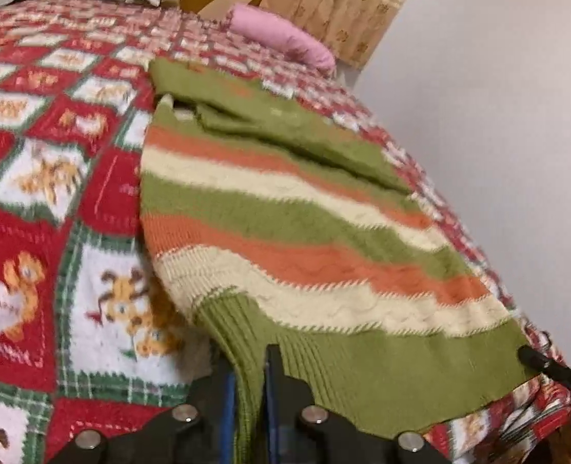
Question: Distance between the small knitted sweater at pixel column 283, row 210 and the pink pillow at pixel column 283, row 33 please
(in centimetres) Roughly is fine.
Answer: 134 centimetres.

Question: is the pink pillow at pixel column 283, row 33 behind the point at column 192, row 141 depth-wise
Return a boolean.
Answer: True

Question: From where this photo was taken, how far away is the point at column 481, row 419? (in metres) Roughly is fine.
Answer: 0.21 metres.

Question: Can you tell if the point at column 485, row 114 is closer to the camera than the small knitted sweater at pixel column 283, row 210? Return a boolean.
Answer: False

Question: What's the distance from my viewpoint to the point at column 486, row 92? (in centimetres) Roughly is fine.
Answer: 126 centimetres.

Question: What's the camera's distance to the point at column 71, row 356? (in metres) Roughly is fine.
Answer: 0.11 metres.

